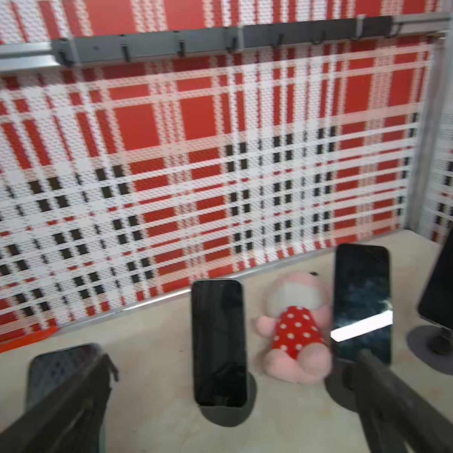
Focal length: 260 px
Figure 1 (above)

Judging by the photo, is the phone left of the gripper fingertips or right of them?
right
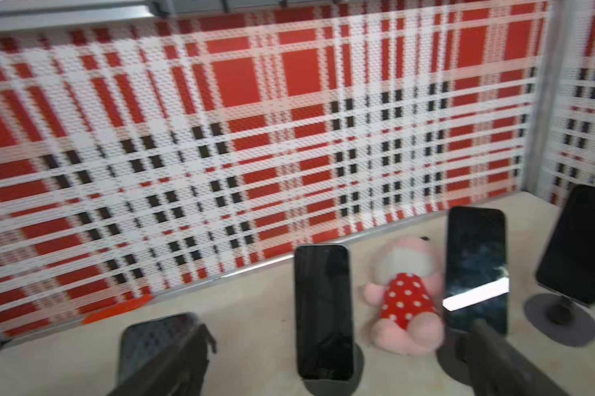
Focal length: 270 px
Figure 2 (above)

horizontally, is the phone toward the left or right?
right
